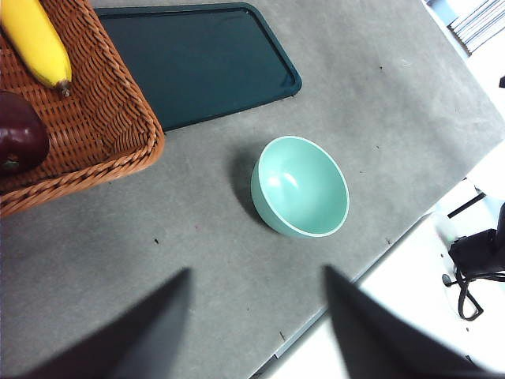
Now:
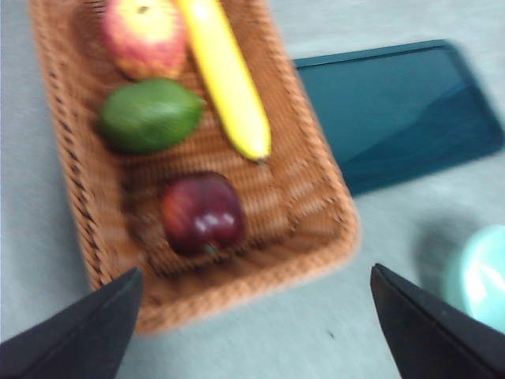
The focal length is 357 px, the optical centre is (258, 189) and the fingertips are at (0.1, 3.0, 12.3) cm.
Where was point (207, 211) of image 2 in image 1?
[0, 124]
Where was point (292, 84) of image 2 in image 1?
[88, 16]
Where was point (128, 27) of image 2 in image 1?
out of view
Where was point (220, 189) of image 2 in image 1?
[16, 105]
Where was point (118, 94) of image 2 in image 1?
out of view
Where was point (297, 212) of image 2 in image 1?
[108, 136]
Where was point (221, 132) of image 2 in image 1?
[23, 67]
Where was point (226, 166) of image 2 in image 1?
[30, 99]
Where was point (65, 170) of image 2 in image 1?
out of view
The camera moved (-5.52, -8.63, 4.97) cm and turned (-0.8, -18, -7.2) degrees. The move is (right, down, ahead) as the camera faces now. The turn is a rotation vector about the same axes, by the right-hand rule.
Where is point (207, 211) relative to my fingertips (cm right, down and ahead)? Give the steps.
In image 1: (0, 124)
Lens distortion: small
With the camera's turn undone = (0, 124) rotated by (0.8, 18, 7.2) degrees = (151, 108)
Shift in y = 108 - 211 = -103 px
Pixels from centre = 108 - 189 = -81 px
Depth = (focal length * move down - pixels from centre * move ahead) / shift = (357 * (-8.63) - (-81) * 4.97) / (-103) = (-3080.91 - (-402.57)) / (-103) = -2678.34 / (-103) = 26.0 cm
Right of the camera = (x - centre x) * depth / focal length = (207 - 258) * 26.0 / 357 = -3.7 cm
Down from the camera = (y - centre y) * depth / focal length = (211 - 189) * 26.0 / 357 = 1.6 cm
From the fingertips = (right, down, depth) - fingertips = (-3.7, 1.6, 26.0) - (0.1, 3.0, 12.3) = (-3.8, -1.4, 13.7) cm
Between the fingers? no
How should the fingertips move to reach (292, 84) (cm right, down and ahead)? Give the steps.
In image 1: (88, 16)
Lens distortion: small
With the camera's turn undone = (88, 16) rotated by (0.8, 18, 7.2) degrees = (231, 12)
Shift in y = 12 - 84 = -72 px
Pixels from centre = 12 - 189 = -177 px
Depth = (focal length * move down - pixels from centre * move ahead) / shift = (357 * (-8.63) - (-177) * 4.97) / (-72) = (-3080.91 - (-879.69)) / (-72) = -2201.22 / (-72) = 30.6 cm
Right of the camera = (x - centre x) * depth / focal length = (292 - 258) * 30.6 / 357 = 2.9 cm
Down from the camera = (y - centre y) * depth / focal length = (84 - 189) * 30.6 / 357 = -9.0 cm
From the fingertips = (right, down, depth) - fingertips = (2.9, -9.0, 30.6) - (0.1, 3.0, 12.3) = (2.8, -12.0, 18.3) cm
Between the fingers? no
